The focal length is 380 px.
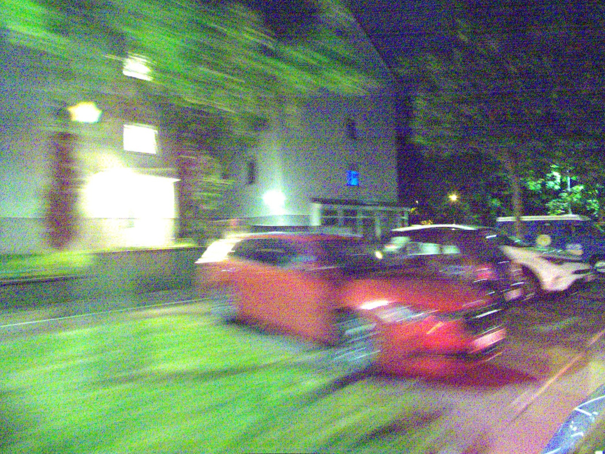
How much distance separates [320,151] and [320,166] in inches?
31.4

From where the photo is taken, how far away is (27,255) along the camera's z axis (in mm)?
9849

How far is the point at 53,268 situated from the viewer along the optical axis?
8.05 metres

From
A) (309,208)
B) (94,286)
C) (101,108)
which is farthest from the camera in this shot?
(309,208)

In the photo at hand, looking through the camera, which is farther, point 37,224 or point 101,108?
point 37,224

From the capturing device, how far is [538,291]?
757 cm

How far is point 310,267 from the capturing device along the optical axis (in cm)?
439

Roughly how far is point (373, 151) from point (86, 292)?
19.1m

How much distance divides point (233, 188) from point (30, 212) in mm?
11339

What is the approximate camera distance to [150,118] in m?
3.72

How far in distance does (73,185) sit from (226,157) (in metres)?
11.8

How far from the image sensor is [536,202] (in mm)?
34114

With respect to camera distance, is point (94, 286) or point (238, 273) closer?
point (238, 273)

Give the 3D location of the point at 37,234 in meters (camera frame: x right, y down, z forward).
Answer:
(-8.40, 0.23, 11.53)

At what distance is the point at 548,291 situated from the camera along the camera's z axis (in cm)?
747

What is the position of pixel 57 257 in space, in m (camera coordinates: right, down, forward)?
(-6.28, 0.75, 9.36)

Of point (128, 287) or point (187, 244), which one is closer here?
point (128, 287)

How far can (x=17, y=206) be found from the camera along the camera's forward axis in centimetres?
1114

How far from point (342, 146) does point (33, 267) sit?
55.3 ft

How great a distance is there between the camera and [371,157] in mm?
23754

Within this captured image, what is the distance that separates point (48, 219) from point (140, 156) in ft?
13.9

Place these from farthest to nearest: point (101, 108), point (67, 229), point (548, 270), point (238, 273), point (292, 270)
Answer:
1. point (67, 229)
2. point (548, 270)
3. point (238, 273)
4. point (292, 270)
5. point (101, 108)

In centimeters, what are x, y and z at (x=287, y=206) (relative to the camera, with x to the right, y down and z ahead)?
(-75, -100, 1885)
